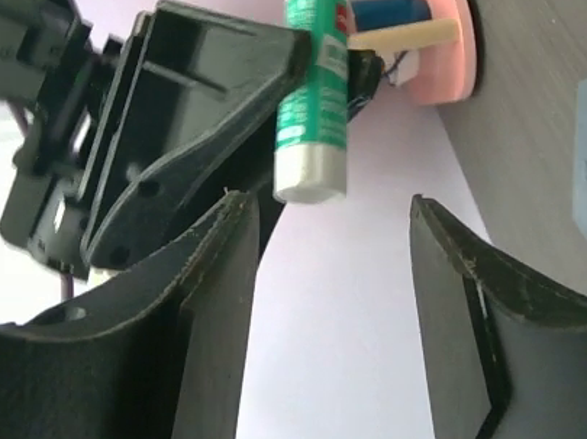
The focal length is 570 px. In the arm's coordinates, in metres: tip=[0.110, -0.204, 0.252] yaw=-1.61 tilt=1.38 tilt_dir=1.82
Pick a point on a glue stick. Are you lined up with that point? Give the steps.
Glue stick: pixel (312, 112)
Going straight down, the gripper lands at: (334, 207)
Error right in the image: about -0.022 m
Error up in the image: about 0.012 m
Image right, in the arm's axes = (cos(yaw), sin(yaw)) = (cos(-1.61), sin(-1.61)) = (-0.039, -0.999)
Image up, in the arm's axes = (-sin(yaw), cos(yaw)) = (0.999, -0.039)
Move = error right * image right + error up * image up = -0.022 * (-0.039, -0.999) + 0.012 * (0.999, -0.039) = (0.013, 0.022) m
Goal = tip + move = (0.110, -0.204) + (0.013, 0.022) = (0.123, -0.182) m
Length of the move = sqrt(0.013^2 + 0.022^2) = 0.026 m
Lined up (within 0.02 m)? 0.026 >= 0.02, so no
